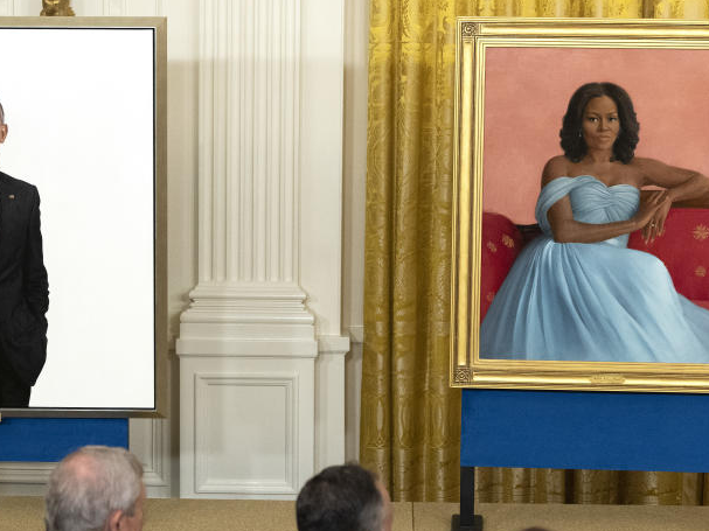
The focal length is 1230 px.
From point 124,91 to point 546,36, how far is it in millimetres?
1784

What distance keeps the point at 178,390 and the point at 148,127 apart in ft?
5.08

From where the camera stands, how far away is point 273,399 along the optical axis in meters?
6.04

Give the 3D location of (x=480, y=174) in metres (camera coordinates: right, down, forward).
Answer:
(0.52, -0.38, 5.16)

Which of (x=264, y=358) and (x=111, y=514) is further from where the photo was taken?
(x=264, y=358)

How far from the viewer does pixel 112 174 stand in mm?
5280

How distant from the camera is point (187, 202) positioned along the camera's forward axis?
20.1ft

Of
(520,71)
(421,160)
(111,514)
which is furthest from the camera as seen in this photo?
(421,160)

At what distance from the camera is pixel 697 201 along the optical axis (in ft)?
17.0

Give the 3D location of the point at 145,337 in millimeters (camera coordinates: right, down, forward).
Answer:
(-912, 316, 5338)

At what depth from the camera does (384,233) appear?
6077mm

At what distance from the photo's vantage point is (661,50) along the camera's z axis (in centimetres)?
515

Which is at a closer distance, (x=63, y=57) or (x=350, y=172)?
(x=63, y=57)

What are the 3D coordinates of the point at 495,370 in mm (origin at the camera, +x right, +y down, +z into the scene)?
(595, 444, 5240)

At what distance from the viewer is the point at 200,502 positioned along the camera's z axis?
5920mm

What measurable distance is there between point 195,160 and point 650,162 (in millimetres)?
2197

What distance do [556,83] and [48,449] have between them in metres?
2.71

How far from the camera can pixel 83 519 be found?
9.18 ft

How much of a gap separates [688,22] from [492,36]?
794 millimetres

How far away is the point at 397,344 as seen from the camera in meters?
6.10

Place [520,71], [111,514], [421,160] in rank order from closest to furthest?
[111,514] < [520,71] < [421,160]

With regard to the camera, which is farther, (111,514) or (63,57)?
(63,57)

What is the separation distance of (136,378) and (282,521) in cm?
98
